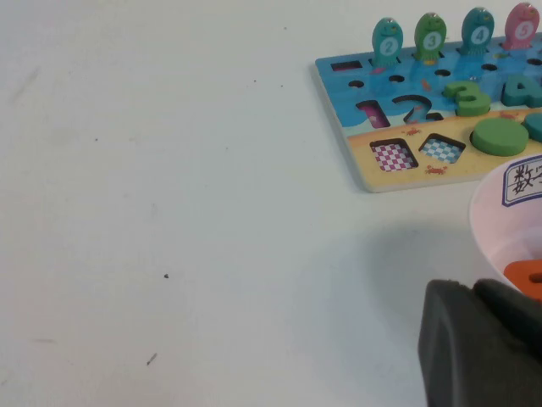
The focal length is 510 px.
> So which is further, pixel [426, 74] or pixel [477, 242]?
pixel [426, 74]
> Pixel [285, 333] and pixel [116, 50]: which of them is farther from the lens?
pixel [116, 50]
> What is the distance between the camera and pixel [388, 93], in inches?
16 inches
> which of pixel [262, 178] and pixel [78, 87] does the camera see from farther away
pixel [78, 87]
